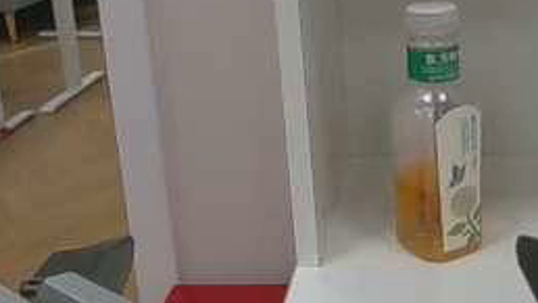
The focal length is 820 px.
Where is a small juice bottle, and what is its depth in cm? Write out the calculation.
Position in the image: (436, 130)
Edges: (430, 2), (442, 259)
Apparent size = √((442 - 430)² + (259 - 2)²) = 257 px
Actual size ≈ 19.9 cm
Depth = focal length · actual size / apparent size = 820 · 19.9 / 257 = 63.5 cm
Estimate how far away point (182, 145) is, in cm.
90.3
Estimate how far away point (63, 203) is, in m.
2.617
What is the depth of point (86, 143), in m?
3.140
